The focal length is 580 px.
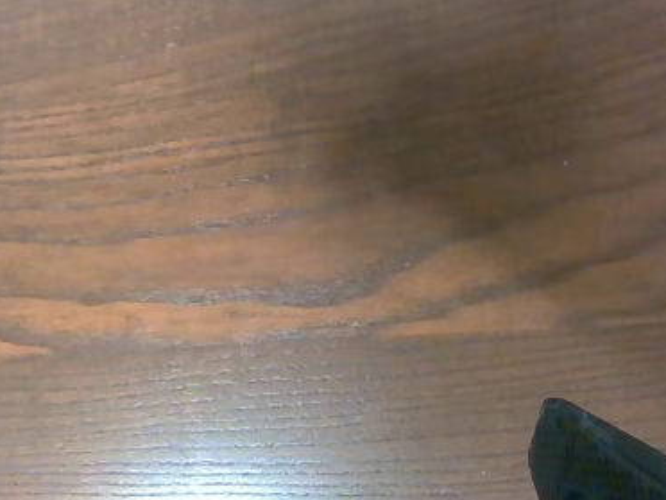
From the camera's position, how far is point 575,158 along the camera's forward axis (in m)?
0.231

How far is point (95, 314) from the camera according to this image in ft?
0.777

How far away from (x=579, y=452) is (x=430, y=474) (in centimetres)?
14.0

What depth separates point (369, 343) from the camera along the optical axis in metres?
0.227

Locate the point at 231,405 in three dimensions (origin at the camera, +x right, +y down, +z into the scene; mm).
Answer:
(-40, 62, 228)

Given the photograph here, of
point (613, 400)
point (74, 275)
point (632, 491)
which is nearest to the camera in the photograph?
point (632, 491)

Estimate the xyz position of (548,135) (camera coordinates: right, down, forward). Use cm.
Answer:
(8.0, -4.4, 23.2)

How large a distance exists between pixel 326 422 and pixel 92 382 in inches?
3.88

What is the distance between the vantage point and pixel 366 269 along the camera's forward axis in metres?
0.231

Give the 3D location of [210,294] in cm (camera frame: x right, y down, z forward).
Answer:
(-5.0, 1.8, 23.4)

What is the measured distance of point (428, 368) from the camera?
0.737 ft

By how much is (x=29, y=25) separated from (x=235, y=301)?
0.553 ft

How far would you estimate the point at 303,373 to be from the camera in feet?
0.747

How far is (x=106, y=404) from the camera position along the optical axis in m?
0.232

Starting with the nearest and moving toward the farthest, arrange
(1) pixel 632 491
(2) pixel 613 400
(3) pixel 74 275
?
(1) pixel 632 491 → (2) pixel 613 400 → (3) pixel 74 275

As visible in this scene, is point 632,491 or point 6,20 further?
point 6,20

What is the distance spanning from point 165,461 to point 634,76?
233 mm

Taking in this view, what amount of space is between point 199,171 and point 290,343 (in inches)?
3.21

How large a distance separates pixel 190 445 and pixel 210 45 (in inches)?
6.66

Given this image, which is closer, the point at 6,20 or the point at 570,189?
the point at 570,189

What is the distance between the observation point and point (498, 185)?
0.759 ft

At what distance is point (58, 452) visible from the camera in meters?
0.230

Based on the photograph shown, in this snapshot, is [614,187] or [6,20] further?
[6,20]
